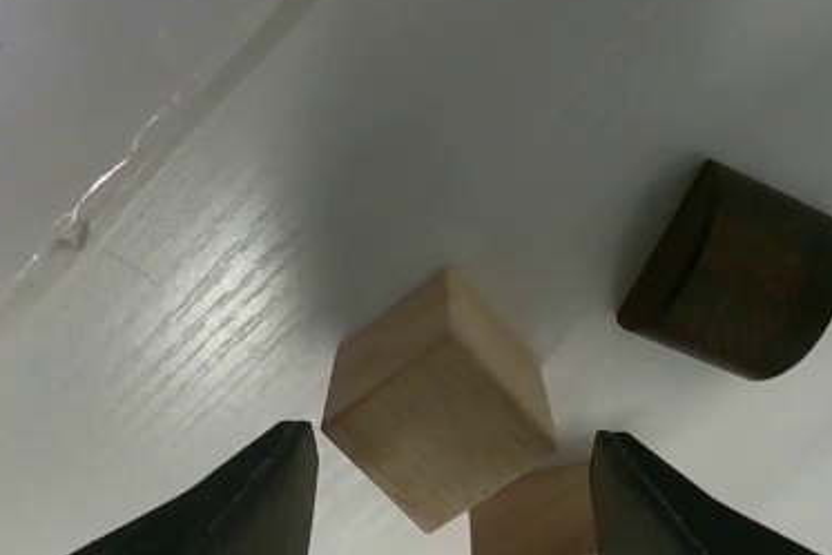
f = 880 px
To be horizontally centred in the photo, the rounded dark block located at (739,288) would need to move left.
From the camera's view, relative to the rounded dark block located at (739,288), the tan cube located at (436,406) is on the left.
